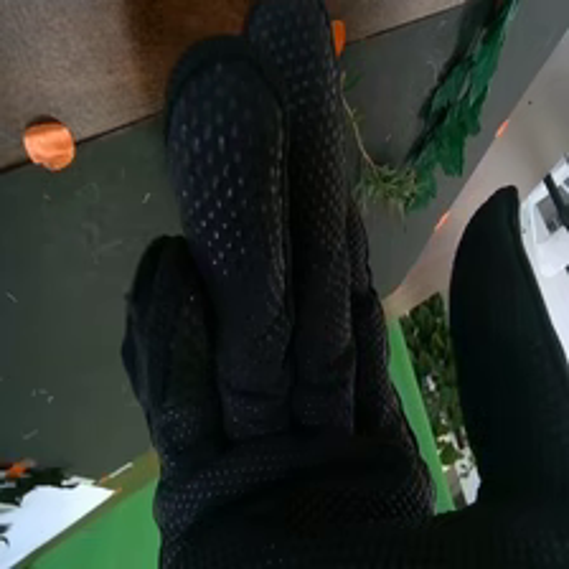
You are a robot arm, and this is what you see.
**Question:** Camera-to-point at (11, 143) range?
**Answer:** ~99 mm.

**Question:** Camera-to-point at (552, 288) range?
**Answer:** ~2402 mm.

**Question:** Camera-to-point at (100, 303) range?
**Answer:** ~163 mm.

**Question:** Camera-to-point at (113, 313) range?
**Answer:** ~174 mm.

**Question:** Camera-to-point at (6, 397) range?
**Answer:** ~170 mm.

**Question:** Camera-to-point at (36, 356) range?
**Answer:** ~163 mm.

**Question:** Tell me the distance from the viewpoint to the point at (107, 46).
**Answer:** ~96 mm.

